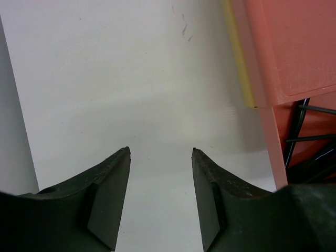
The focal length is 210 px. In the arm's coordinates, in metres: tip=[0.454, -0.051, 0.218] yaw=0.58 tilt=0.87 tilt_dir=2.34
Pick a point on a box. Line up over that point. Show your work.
Box: pixel (294, 47)
Going straight down, the gripper lands at: (191, 134)
Error right in the picture ≈ 0.106 m
Error up in the picture ≈ 0.086 m
Picture right, in the arm's axes = (cos(yaw), sin(yaw)) = (cos(0.58), sin(0.58)) = (0.836, 0.548)
Picture up, in the arm's axes = (-sin(yaw), cos(yaw)) = (-0.548, 0.836)
Move = error right * picture right + error up * picture up = 0.106 * (0.836, 0.548) + 0.086 * (-0.548, 0.836) = (0.041, 0.130) m
New position = tip + move = (0.454, -0.051) + (0.041, 0.130) = (0.495, 0.079) m
Distance to move = sqrt(0.041^2 + 0.130^2) = 0.136 m
Already lined up (within 0.02 m)? 0.136 >= 0.02, so no
